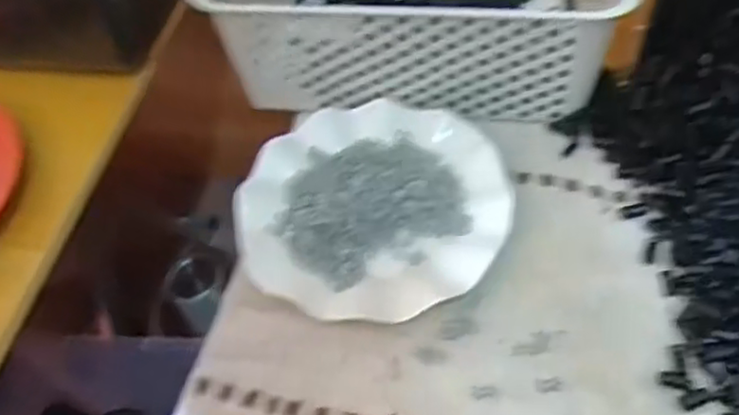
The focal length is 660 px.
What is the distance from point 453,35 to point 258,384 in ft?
0.865

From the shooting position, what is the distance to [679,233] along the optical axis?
1.440 feet

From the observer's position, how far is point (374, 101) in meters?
0.517

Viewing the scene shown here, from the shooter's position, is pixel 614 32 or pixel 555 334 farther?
pixel 614 32

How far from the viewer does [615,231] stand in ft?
1.489

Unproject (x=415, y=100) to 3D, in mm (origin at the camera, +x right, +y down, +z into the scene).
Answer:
(35, -82, 510)

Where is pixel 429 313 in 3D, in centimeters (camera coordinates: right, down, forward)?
(3.8, 6.7, 42.1)

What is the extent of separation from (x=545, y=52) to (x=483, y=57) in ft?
0.137

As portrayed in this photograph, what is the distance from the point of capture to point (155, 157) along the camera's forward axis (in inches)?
39.12

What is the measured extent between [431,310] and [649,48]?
9.85 inches

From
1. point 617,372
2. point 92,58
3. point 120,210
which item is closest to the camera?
point 617,372

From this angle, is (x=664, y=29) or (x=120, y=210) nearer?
(x=664, y=29)

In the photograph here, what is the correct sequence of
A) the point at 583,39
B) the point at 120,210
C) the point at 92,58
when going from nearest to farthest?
the point at 583,39
the point at 92,58
the point at 120,210

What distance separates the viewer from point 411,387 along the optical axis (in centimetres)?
40.1

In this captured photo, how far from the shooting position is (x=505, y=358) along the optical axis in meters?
0.404

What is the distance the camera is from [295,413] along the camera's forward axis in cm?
39.5

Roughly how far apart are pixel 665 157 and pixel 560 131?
0.257 ft

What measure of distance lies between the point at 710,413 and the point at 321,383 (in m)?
0.221

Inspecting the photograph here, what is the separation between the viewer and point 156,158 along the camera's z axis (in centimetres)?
99.6

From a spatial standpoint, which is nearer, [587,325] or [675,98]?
[587,325]

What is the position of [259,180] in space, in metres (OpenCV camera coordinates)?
(-0.080, -0.020, 0.481)

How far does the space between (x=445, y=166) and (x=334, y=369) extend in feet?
0.544

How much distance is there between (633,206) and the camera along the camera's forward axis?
46.1 cm
